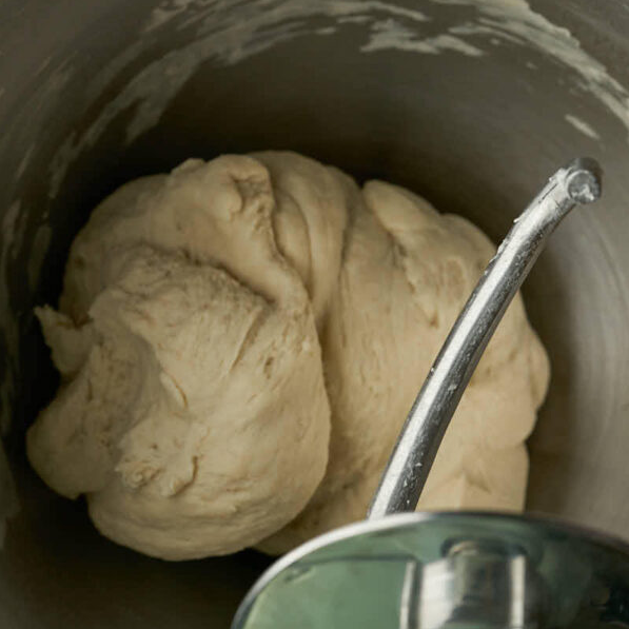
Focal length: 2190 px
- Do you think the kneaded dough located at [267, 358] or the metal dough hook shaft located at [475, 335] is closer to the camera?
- the metal dough hook shaft
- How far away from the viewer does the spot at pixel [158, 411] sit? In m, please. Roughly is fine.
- 0.63 m
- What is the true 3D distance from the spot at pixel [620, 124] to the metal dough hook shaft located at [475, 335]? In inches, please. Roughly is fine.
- 5 in
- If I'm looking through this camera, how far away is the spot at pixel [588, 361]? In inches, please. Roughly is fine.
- 26 in
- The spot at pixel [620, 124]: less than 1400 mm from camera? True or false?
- true
